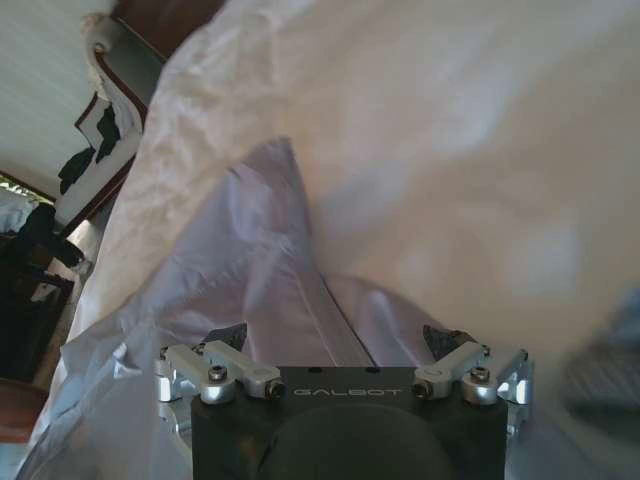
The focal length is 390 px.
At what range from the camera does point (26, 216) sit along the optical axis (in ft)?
10.34

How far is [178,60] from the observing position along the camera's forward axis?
1.26 metres

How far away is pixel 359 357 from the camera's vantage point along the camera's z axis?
24.1cm

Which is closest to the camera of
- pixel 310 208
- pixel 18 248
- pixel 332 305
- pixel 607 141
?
pixel 607 141

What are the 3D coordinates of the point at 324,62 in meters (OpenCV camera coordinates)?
(0.011, -0.229, 0.495)

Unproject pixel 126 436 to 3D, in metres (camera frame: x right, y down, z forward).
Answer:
(-0.165, 0.170, 0.339)

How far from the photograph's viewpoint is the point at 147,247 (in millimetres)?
572

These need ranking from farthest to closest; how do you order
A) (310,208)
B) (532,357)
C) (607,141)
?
(310,208)
(607,141)
(532,357)

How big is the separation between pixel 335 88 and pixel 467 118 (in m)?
0.19

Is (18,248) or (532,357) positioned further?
(18,248)

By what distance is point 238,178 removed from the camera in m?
0.32

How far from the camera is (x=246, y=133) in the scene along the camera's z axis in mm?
548

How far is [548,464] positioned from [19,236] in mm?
3903

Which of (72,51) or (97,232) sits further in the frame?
(97,232)

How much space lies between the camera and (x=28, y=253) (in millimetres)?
3258

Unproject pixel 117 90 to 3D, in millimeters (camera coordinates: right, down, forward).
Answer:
(-1291, -994, 2530)

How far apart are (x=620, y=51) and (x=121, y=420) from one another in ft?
1.52

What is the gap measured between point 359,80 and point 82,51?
3.47m

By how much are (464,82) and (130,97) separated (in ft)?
9.08

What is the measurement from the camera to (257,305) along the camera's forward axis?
0.30m

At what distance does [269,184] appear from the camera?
1.017 ft

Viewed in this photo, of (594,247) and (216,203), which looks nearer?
(594,247)

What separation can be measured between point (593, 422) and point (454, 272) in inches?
4.02
